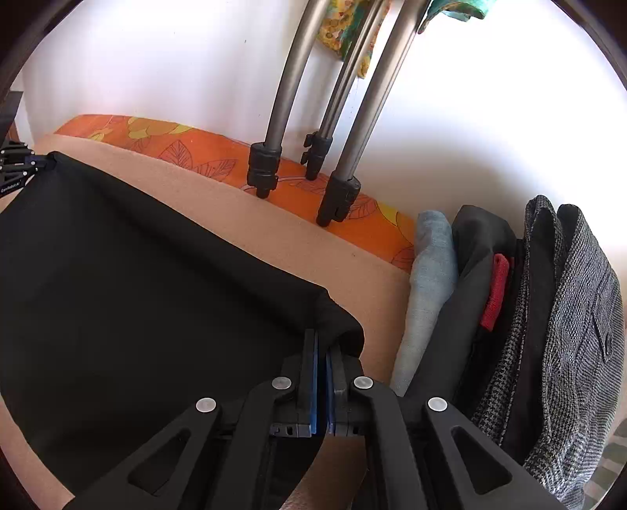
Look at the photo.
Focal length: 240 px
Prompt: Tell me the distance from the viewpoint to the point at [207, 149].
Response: 25.8 cm

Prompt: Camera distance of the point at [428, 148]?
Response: 20.9 cm

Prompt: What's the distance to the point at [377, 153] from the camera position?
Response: 23.7 cm

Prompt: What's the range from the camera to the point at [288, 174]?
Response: 26.2 cm

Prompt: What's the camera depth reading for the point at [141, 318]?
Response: 11.2 cm

